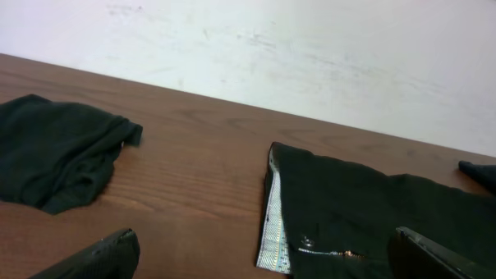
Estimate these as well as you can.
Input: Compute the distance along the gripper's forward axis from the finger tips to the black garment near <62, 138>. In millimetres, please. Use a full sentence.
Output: To be level with the black garment near <62, 138>, the gripper must still advance 215 millimetres.
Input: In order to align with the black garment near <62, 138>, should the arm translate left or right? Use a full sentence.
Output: To bring the tool in line with the black garment near <62, 138>, nudge it left.
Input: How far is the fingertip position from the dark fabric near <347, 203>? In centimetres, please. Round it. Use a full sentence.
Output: From the fingertips, the distance to the dark fabric near <347, 203> comes to 32 centimetres.
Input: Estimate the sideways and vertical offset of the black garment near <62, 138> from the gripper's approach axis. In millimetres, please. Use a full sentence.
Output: The alignment correction needed for the black garment near <62, 138> in the gripper frame is 241 millimetres to the left and 55 millimetres down.
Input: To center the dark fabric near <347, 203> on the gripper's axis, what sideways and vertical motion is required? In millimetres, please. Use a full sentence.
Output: Aligning the claw with the dark fabric near <347, 203> in the gripper's own frame takes 119 millimetres to the right and 169 millimetres down.
